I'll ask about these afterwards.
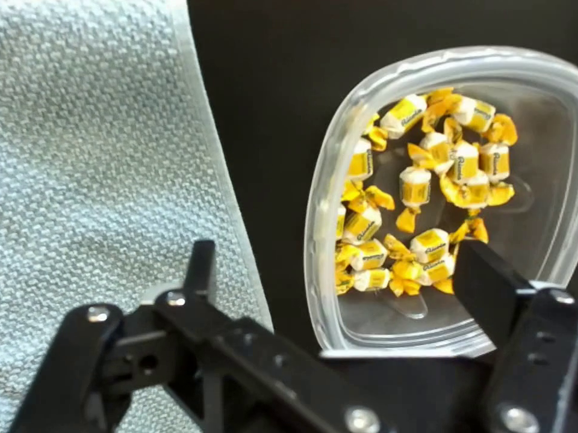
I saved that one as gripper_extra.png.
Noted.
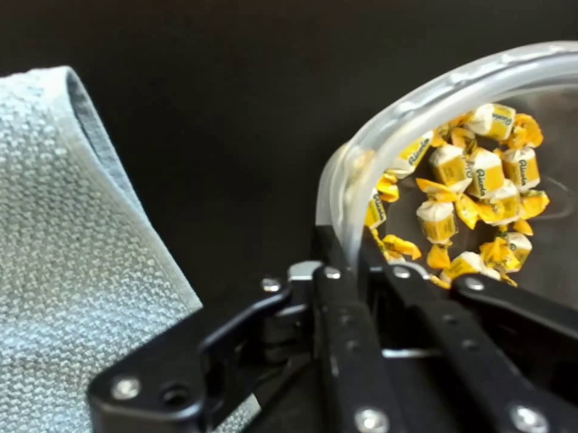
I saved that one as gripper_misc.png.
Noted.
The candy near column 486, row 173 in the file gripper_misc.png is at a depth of 20.6 cm.
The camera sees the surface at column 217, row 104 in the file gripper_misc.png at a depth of 18.7 cm.
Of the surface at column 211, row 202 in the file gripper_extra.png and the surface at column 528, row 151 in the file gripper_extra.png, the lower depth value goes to the surface at column 211, row 202 in the file gripper_extra.png.
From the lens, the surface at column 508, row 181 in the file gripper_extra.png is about 28.8 cm away.
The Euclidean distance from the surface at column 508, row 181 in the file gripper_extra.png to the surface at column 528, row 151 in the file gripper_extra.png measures 2.1 cm.
